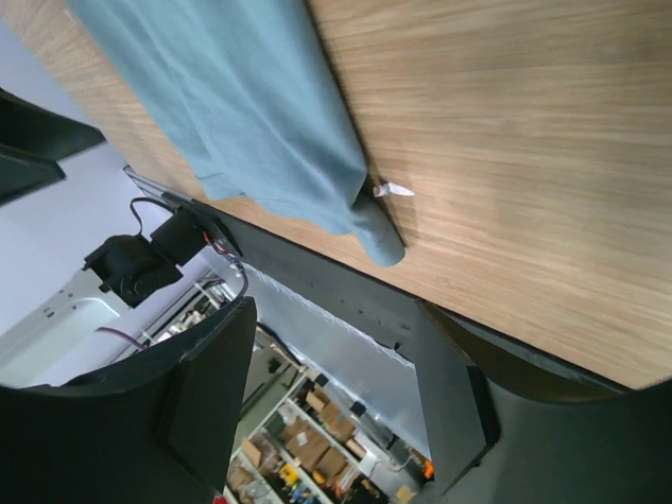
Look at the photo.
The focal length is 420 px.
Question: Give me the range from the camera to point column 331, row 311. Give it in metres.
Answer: 0.437 m

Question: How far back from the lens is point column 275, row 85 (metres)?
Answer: 0.184 m

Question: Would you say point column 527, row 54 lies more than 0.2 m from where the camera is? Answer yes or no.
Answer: no

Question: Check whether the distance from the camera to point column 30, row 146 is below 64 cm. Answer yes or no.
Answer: yes

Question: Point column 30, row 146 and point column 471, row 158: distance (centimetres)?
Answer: 35.1 cm

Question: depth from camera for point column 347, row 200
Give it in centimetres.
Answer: 19.5 cm

